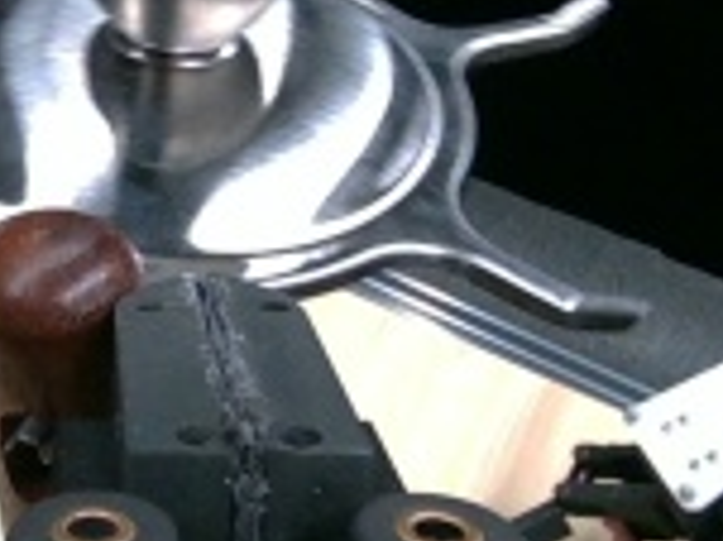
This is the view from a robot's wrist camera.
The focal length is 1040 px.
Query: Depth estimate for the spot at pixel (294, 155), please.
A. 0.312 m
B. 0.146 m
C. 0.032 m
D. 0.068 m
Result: B
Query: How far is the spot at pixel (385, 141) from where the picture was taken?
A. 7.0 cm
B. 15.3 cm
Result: B
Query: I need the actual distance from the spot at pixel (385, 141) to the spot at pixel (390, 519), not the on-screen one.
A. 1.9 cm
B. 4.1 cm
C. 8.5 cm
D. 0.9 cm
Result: C
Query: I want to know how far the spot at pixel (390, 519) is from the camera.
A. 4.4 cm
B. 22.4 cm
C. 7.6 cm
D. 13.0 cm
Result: C
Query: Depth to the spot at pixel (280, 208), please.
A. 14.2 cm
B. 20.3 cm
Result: A
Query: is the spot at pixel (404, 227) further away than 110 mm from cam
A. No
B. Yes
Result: B
